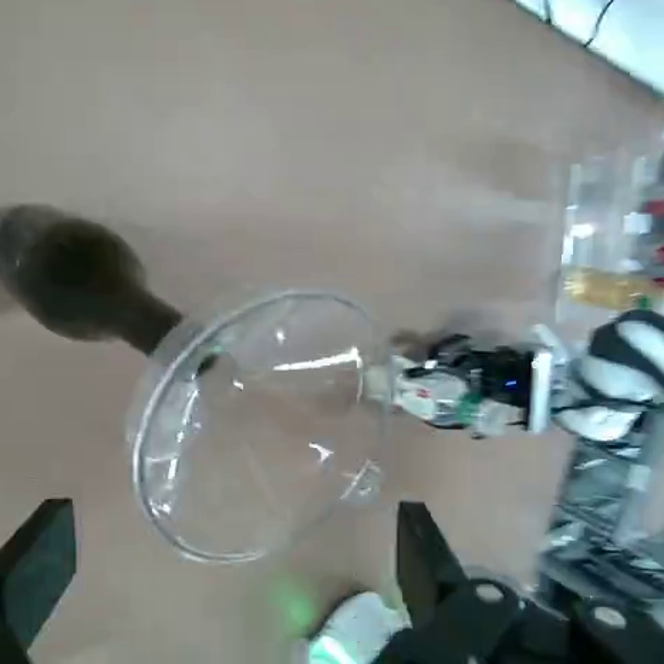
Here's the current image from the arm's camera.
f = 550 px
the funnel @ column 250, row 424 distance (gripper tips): 2.4in
